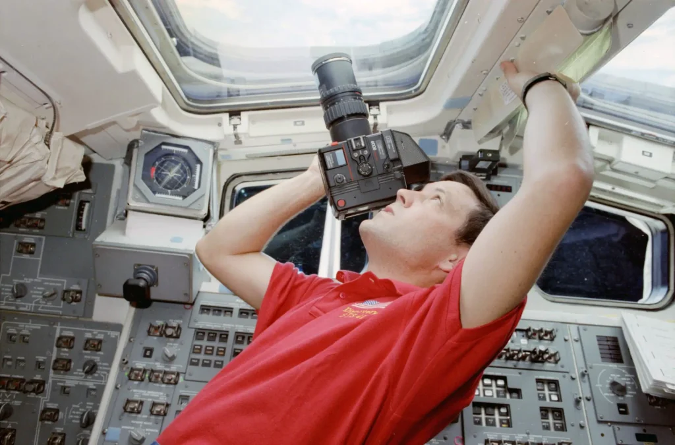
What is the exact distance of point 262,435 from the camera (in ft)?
4.50

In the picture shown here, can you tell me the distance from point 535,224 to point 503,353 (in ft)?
4.67

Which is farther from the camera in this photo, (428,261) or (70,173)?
(70,173)

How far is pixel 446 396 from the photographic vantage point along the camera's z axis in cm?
130

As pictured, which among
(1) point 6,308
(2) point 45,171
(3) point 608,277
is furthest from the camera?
(3) point 608,277

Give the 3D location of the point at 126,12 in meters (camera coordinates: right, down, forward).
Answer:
(-0.82, -0.81, 2.01)

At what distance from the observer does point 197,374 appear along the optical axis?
7.57 feet

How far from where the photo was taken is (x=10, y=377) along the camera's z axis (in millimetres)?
2605

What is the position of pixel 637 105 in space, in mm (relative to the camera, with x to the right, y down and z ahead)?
(1337, -521, 2318)

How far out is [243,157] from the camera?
2.98 meters

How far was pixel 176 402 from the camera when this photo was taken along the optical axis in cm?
225

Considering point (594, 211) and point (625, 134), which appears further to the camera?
point (594, 211)

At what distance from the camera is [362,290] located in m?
1.65

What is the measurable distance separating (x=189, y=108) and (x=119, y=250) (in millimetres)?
817

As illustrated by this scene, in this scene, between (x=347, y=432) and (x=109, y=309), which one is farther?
(x=109, y=309)

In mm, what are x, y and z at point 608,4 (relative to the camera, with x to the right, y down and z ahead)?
(824, -663, 1578)

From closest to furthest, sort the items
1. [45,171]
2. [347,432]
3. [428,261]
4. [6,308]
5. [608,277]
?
[347,432] < [428,261] < [45,171] < [6,308] < [608,277]

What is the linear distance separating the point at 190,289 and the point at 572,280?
7.37 feet

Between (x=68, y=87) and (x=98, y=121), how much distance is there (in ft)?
0.92

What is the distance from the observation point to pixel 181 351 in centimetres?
235

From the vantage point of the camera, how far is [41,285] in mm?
2705

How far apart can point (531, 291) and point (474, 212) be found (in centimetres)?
142

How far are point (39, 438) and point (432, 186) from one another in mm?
2251
